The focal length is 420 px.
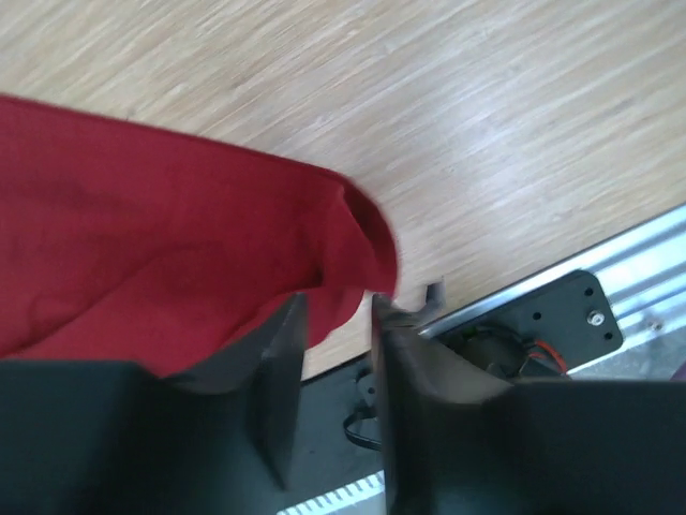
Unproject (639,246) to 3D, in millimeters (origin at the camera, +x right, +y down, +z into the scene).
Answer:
(213, -8, 300)

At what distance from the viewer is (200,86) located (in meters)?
0.291

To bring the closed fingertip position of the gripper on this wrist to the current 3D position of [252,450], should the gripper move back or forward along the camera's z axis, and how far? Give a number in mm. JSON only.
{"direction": "back", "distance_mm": 94}

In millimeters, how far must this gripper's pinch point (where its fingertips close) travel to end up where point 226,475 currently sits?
100

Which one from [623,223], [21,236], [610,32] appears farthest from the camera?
[21,236]

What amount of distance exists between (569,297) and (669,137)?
0.410ft

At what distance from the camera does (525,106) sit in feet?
0.917

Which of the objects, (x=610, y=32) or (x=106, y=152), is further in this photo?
(x=106, y=152)

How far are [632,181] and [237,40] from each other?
288 mm

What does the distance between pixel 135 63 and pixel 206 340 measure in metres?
0.205

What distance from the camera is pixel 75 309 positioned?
0.319m

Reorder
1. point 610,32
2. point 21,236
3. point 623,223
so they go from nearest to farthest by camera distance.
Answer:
point 610,32 → point 623,223 → point 21,236

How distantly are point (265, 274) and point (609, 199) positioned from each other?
0.830 feet

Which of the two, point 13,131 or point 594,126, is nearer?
point 594,126

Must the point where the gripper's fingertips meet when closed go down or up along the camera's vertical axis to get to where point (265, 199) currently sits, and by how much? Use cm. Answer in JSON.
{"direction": "up", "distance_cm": 6.0}

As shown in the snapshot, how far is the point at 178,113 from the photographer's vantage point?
297 mm

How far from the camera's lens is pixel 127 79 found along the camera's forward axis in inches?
11.53

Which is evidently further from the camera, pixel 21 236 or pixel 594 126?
pixel 21 236

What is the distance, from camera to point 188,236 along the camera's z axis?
12.28 inches

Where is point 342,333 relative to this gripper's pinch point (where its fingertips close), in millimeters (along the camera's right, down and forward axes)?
(1, 43, 187)

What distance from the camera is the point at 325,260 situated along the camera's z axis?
303 millimetres

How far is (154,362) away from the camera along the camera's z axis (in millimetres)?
326

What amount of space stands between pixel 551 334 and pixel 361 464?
0.194 meters

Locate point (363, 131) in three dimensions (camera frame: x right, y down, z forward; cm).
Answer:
(1.3, -8.7, 29.2)

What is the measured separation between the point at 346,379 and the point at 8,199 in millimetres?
300

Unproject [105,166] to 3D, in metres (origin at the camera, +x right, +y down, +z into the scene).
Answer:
(-0.177, -0.067, 0.307)

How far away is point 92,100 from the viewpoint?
0.298 meters
